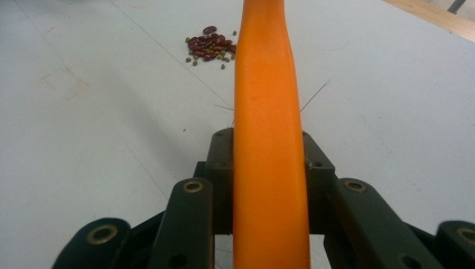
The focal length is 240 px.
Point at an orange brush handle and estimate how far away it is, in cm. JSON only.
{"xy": [271, 213], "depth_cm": 7.0}
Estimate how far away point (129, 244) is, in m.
0.06
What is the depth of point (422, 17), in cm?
35.7
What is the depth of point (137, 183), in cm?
18.3
